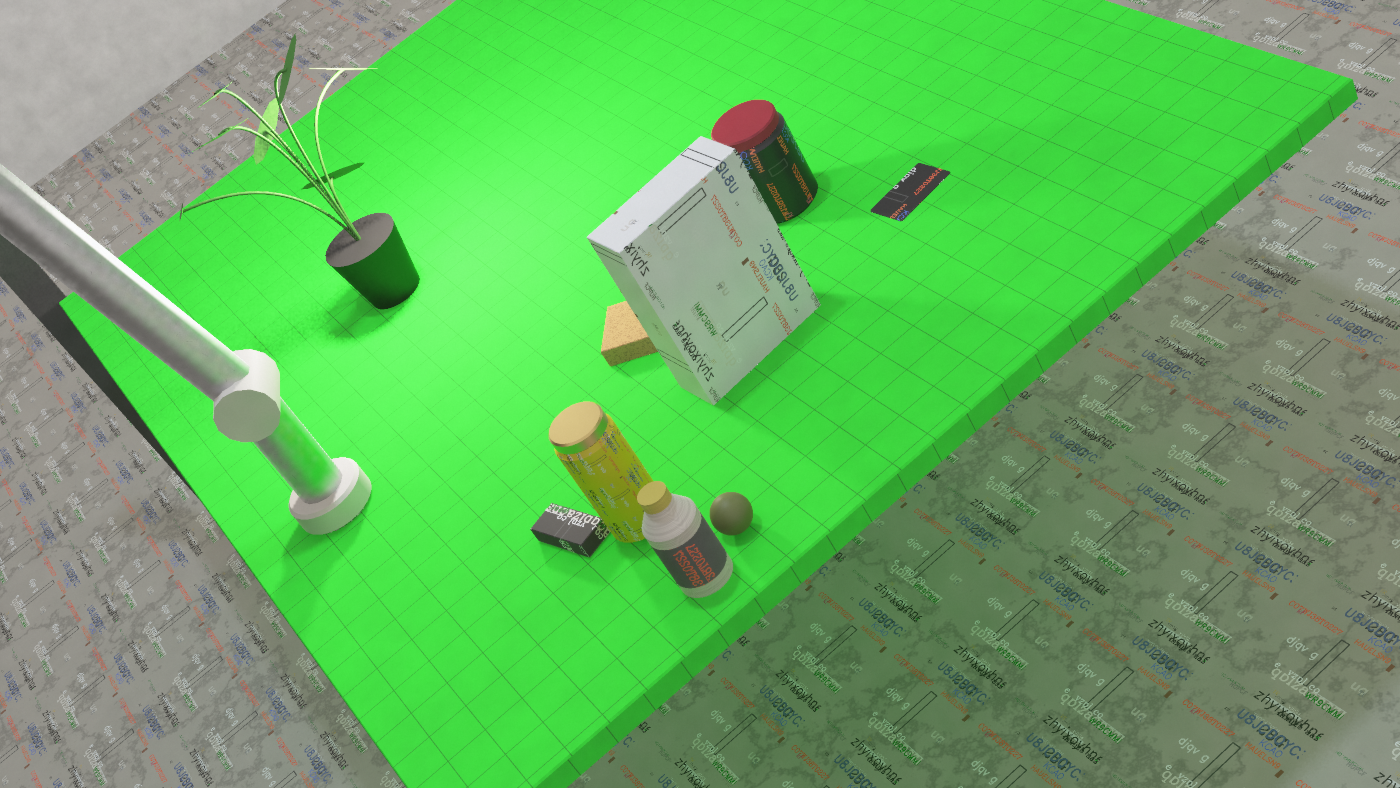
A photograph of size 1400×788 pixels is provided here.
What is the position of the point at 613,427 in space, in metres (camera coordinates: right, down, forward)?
(-0.084, 0.033, 1.880)

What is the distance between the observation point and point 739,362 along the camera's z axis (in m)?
2.051

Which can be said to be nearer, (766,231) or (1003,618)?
(766,231)

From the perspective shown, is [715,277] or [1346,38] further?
[1346,38]

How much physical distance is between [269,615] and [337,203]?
3.371 ft

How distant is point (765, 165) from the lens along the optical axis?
7.139ft

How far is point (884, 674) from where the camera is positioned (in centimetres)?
252.7

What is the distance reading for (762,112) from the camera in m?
2.181

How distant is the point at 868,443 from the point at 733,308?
0.743 ft

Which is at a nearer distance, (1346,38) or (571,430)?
(571,430)

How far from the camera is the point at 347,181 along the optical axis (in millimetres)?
2792

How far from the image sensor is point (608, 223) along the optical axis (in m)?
1.963

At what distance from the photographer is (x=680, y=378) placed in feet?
6.801

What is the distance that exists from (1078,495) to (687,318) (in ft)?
2.726

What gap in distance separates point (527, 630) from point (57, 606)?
187.8 cm

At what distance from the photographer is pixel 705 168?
195.6cm

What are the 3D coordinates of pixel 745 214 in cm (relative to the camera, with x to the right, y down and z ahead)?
(4.7, -18.6, 199.2)

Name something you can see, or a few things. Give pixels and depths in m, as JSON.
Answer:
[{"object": "box", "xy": [570, 529], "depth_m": 1.977}, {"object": "jar", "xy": [602, 466], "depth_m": 1.876}]
